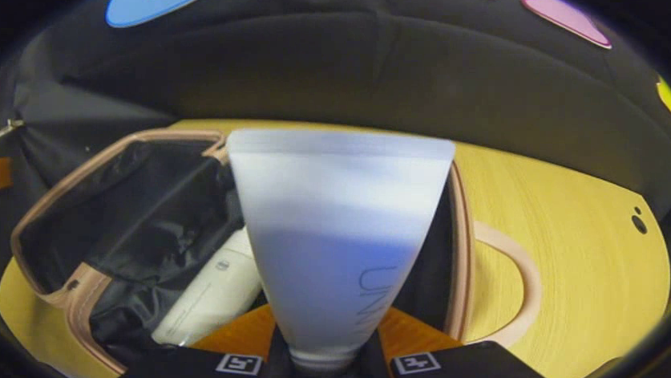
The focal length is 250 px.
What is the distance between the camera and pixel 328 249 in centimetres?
5.9

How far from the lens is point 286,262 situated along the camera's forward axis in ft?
0.203

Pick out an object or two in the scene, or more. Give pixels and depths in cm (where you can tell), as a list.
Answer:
- pump bottle (212, 296)
- yellow table (579, 234)
- tube (337, 234): 5.7 cm

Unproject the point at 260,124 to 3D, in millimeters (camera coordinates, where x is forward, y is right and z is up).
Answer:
(448, -145, 148)

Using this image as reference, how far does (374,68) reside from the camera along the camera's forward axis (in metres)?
0.302

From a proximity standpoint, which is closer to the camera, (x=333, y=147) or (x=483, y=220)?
(x=333, y=147)

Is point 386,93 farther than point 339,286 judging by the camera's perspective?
Yes

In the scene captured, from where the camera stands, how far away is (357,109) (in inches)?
15.01

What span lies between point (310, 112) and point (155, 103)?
14.29 inches

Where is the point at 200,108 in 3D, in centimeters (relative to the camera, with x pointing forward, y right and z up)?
(45.8, -29.8, 22.1)

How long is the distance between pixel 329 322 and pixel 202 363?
50 millimetres

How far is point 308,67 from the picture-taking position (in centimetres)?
32.5

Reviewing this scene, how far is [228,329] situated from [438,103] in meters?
0.384

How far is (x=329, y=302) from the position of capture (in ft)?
0.220

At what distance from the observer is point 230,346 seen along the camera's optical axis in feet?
0.231

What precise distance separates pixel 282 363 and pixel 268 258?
5.3 cm

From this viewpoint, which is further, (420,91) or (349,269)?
(420,91)

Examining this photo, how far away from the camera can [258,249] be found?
65 mm
